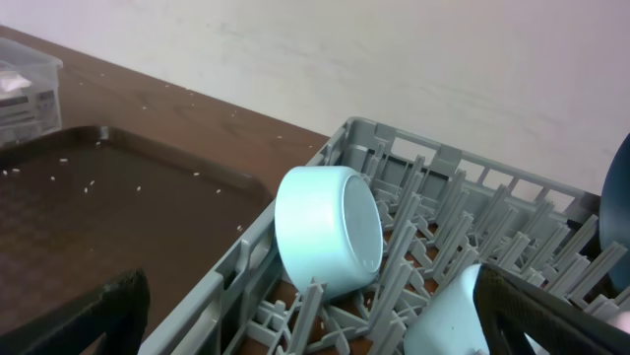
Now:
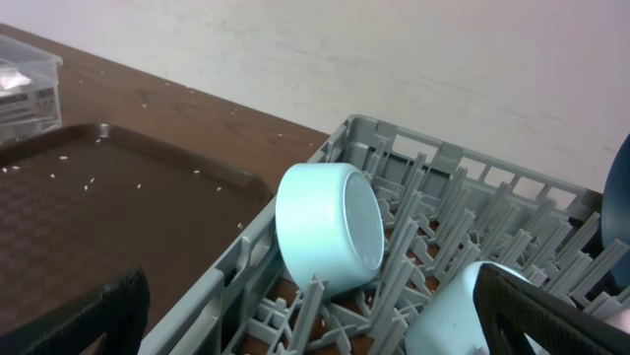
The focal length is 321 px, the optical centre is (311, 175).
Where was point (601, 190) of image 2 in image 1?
[599, 193]
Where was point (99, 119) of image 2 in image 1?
[100, 122]
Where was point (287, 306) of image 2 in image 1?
[287, 308]
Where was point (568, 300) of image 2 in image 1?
[567, 301]
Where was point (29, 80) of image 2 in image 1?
[29, 82]
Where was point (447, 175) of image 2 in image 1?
[446, 177]
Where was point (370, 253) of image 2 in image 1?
[369, 256]
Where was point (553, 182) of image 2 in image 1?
[552, 185]
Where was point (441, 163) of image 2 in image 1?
[440, 165]
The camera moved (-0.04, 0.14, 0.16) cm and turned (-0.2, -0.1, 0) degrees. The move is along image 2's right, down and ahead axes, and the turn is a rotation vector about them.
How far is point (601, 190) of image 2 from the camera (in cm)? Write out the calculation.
Same point in image 1: (599, 193)
Lens distortion: small
Without the rotation = (599, 193) rotated by (0.2, 0.1, 0) degrees = (600, 192)
Parallax in y = 192 - 190 = 2 px, too small to triangulate
Depth ~ 52.0 cm
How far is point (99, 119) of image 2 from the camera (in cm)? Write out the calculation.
Same point in image 1: (100, 122)
Lens distortion: small
Without the rotation = (100, 122) rotated by (0.2, 0.1, 0) degrees = (101, 121)
Parallax in x = 101 - 99 = 2 px, too small to triangulate
Depth ~ 49.2 cm
